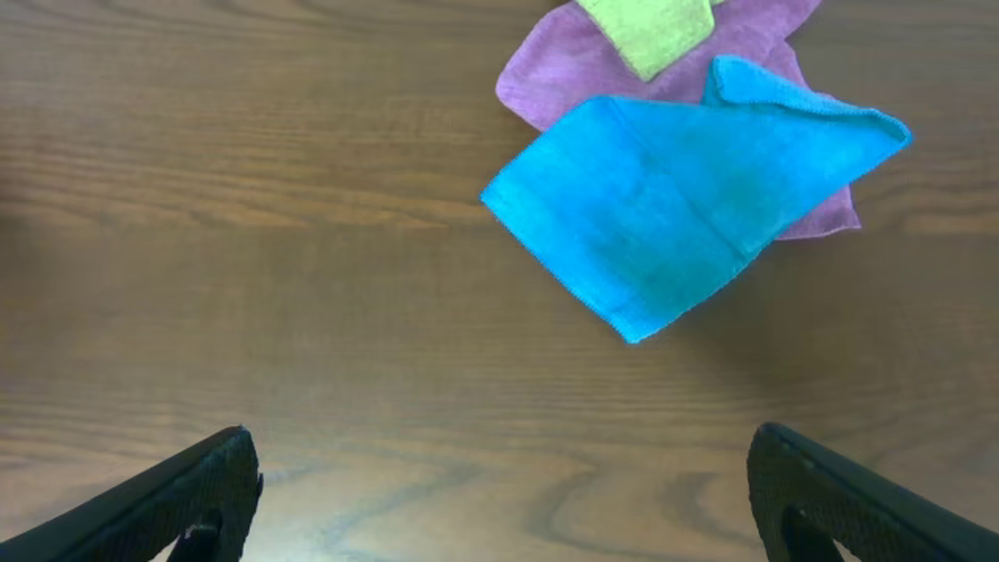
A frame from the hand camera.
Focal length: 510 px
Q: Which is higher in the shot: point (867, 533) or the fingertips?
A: The fingertips
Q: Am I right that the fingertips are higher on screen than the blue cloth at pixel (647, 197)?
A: No
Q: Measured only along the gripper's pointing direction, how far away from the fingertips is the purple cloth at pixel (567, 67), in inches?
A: 15.6in
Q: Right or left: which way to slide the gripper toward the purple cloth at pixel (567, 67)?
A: Right
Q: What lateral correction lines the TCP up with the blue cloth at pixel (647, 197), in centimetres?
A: Right: 11.4cm
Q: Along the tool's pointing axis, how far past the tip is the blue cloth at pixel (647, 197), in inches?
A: 12.0in
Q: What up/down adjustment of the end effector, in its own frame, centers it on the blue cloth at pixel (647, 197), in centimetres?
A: Down: 3.3cm
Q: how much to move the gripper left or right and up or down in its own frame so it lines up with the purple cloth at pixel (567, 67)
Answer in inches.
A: Right: 2.3in / up: 2.2in
